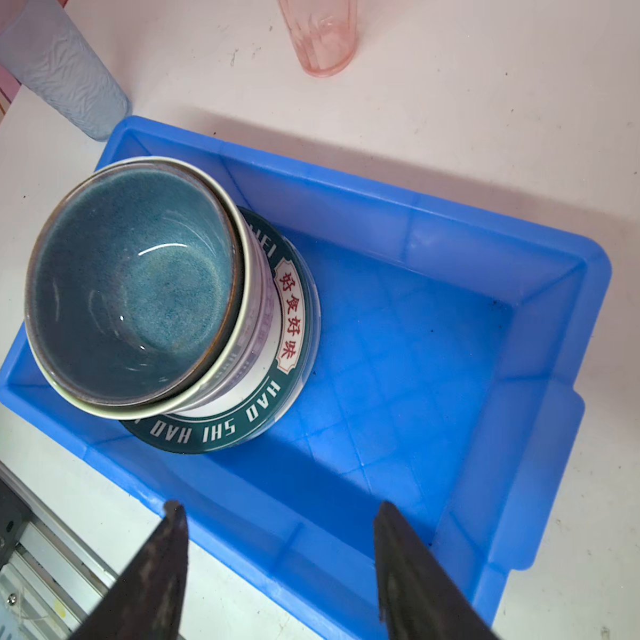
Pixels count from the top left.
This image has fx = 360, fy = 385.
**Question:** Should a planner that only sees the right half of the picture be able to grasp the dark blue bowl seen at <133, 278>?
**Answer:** No

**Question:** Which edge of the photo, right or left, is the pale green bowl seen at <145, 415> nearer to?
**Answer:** Left

